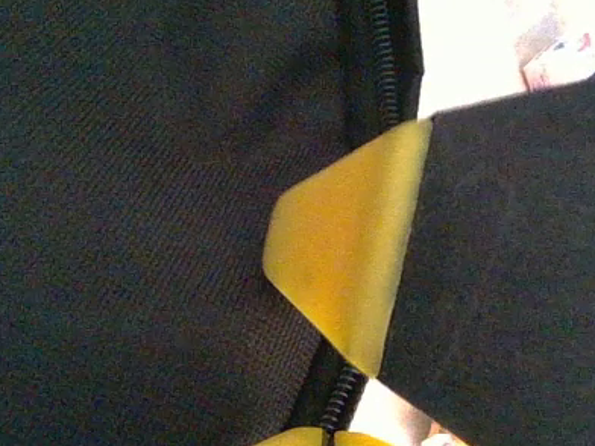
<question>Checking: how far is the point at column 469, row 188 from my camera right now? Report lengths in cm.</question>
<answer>It's about 7.5 cm away.</answer>
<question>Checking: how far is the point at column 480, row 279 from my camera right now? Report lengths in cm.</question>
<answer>It's about 7.2 cm away.</answer>
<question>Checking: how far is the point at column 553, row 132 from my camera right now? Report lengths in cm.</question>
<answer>It's about 7.1 cm away.</answer>
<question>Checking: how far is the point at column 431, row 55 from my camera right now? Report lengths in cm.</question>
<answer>It's about 33.8 cm away.</answer>
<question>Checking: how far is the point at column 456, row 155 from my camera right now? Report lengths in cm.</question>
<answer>It's about 7.6 cm away.</answer>
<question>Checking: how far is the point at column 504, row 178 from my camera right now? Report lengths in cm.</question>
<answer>It's about 7.3 cm away.</answer>
